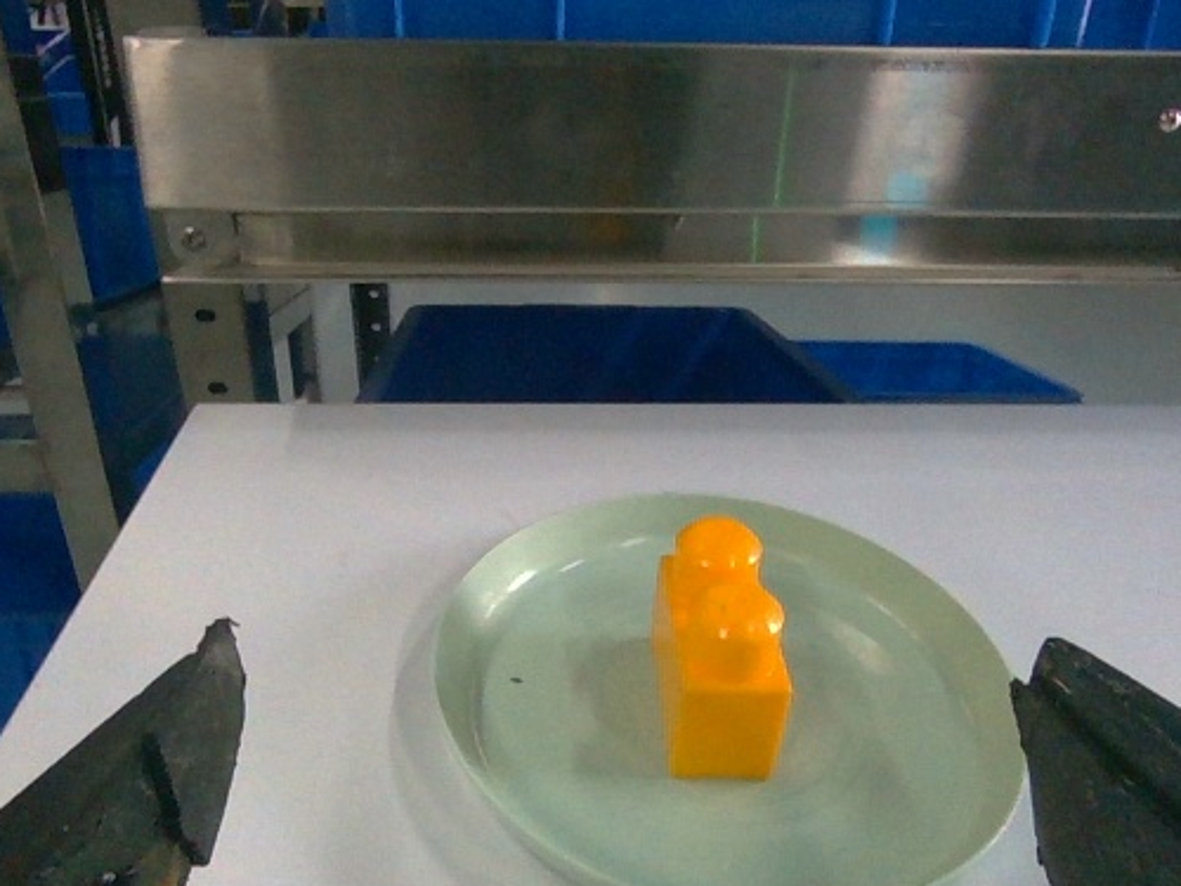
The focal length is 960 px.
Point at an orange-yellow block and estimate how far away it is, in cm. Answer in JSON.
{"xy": [716, 632], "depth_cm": 26.5}
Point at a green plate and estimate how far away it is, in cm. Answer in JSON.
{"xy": [894, 785], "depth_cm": 28.4}
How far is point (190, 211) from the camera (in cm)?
43.3
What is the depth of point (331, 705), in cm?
31.1
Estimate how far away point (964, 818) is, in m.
0.27
